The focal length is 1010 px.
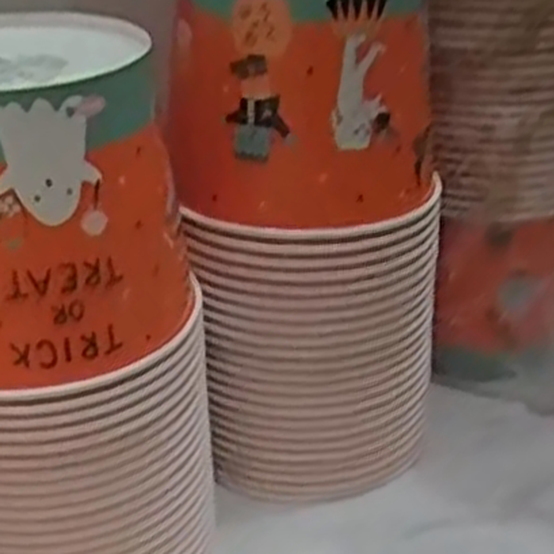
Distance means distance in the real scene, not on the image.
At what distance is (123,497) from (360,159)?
20.8cm

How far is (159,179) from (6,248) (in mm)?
80

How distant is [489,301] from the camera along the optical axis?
67.4cm

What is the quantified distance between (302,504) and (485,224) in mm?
211

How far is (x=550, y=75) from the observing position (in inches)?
24.11

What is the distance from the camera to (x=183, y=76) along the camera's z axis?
0.528m

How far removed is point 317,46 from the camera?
1.647ft

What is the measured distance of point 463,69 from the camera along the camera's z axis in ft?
2.016

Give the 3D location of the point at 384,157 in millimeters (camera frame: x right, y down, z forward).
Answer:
(56, -62, 532)

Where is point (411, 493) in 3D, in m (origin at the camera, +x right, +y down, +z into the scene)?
(0.081, 0.131, 0.608)

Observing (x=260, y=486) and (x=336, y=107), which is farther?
(x=260, y=486)

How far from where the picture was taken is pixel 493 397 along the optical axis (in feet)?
2.294

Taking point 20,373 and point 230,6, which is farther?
point 230,6

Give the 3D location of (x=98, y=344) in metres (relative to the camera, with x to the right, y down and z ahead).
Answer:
(-0.081, 0.031, 0.455)

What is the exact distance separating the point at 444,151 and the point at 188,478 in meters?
0.259

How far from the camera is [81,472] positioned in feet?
1.554

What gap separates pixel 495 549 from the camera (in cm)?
57.2

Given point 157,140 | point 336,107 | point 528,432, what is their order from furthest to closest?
1. point 528,432
2. point 336,107
3. point 157,140

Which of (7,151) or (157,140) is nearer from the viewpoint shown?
(7,151)

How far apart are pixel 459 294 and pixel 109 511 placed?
0.297 m

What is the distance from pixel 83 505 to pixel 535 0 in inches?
15.16

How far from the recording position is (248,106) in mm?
515

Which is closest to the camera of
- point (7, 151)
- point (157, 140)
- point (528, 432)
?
point (7, 151)
